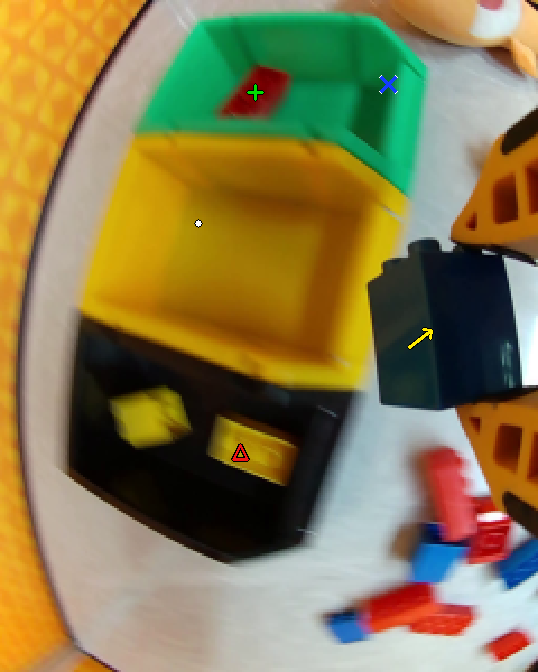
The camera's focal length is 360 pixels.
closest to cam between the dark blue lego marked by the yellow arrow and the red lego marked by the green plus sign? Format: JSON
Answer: {"value": "dark blue lego"}
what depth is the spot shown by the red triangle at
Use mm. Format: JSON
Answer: {"value_mm": 225}
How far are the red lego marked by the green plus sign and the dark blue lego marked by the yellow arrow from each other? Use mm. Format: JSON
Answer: {"value_mm": 250}
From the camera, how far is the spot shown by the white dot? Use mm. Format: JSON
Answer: {"value_mm": 256}
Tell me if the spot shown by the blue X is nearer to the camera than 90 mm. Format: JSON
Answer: {"value": false}
